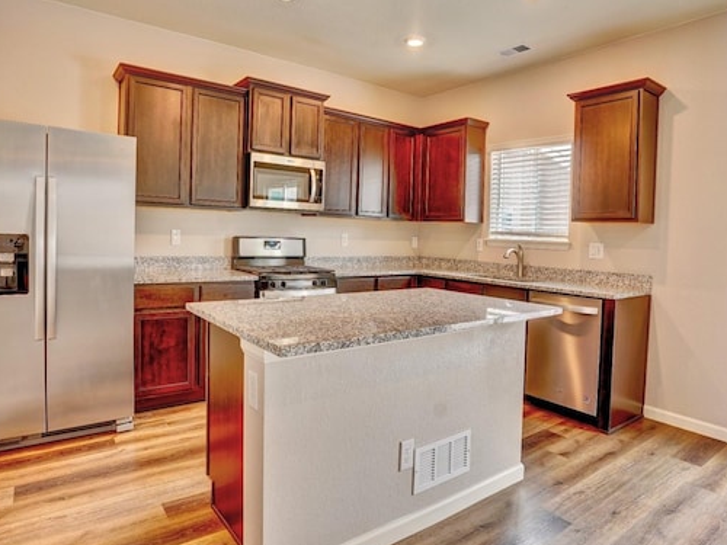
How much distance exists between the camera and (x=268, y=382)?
164 centimetres

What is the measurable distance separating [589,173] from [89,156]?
340 centimetres

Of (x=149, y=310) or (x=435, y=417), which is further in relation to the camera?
(x=149, y=310)

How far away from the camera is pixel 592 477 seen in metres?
2.68

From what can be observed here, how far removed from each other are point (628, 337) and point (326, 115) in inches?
120

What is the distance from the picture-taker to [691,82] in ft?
10.9

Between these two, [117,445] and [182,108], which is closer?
[117,445]

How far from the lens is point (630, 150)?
3.35 meters

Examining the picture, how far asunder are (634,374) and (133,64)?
4.35 m

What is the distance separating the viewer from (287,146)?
13.1ft

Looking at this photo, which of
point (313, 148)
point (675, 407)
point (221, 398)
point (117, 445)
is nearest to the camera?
point (221, 398)

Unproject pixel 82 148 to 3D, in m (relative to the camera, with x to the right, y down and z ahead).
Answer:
(-1.65, -0.73, 2.76)

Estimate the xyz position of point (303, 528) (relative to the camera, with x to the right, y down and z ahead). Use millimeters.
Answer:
(-221, 928, 1787)

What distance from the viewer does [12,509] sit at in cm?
220

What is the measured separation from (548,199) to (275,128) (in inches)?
95.5

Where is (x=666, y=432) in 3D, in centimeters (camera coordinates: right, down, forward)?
(206, 108, 337)

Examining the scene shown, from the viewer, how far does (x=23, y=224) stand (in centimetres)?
262

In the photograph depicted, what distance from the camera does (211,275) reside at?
370 centimetres

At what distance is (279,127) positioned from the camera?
394cm

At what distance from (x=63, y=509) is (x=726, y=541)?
2.93m

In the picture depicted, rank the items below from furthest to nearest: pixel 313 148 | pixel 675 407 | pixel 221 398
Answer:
pixel 313 148
pixel 675 407
pixel 221 398

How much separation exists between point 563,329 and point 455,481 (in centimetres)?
169

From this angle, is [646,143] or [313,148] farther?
[313,148]
